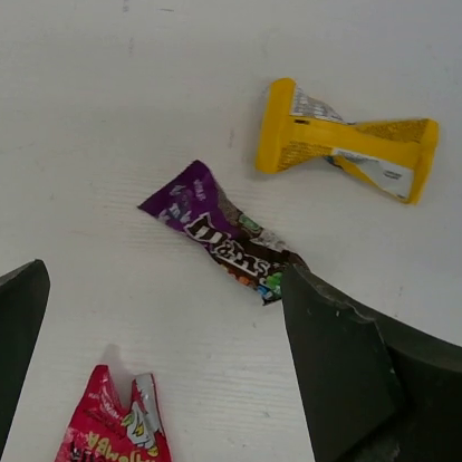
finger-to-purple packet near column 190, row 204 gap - 14 cm
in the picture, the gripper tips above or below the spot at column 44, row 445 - above
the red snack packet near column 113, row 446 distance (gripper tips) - 21 cm
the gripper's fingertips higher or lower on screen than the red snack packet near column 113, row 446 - higher
